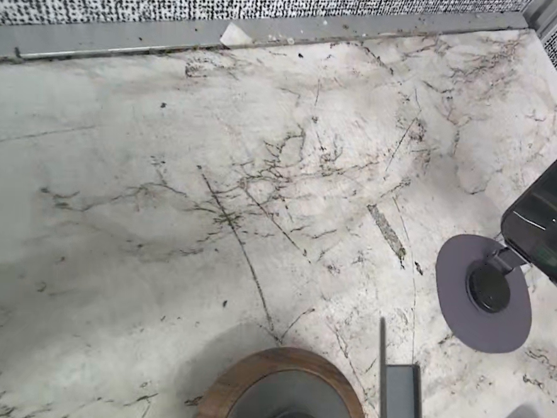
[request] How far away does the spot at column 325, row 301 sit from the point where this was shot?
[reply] Around 0.246 metres.
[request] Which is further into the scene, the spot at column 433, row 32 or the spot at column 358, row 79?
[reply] The spot at column 433, row 32.
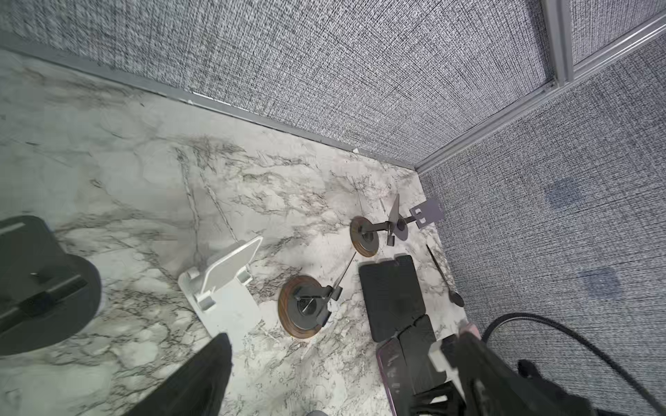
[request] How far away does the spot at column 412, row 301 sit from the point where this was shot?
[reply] Around 0.589 metres.
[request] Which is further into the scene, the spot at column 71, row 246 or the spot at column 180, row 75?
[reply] The spot at column 180, row 75.
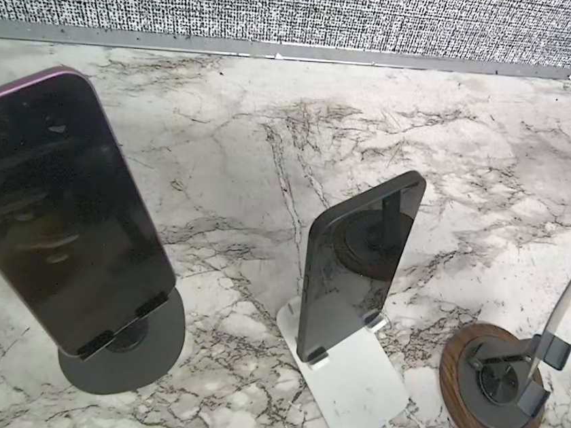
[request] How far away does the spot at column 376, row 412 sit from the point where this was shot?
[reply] Around 0.339 metres.
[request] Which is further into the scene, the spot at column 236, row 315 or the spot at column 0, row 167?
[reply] The spot at column 236, row 315.
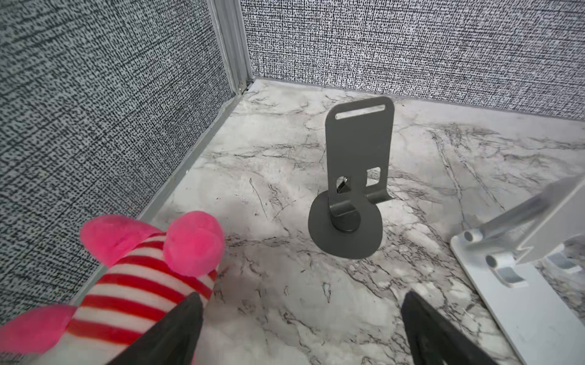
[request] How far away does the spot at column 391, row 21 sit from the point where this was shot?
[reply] Around 0.350 metres.
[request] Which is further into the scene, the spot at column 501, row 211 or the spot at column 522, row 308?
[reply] The spot at column 501, row 211.
